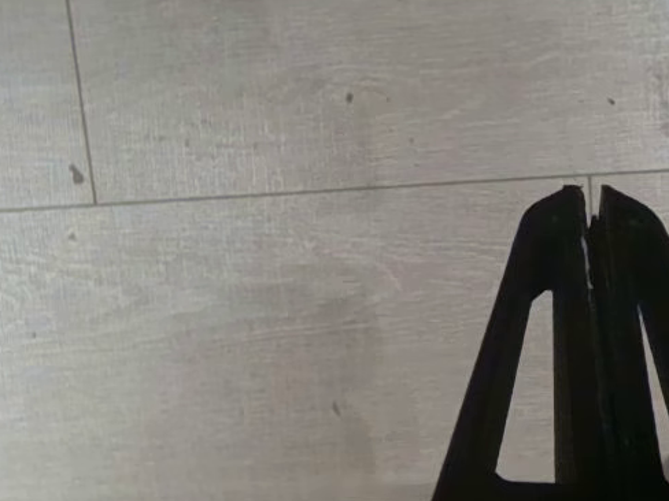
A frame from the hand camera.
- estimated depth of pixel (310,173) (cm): 52
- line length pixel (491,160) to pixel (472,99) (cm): 4
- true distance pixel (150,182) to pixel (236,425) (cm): 15
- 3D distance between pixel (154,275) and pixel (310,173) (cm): 11
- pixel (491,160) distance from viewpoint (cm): 50
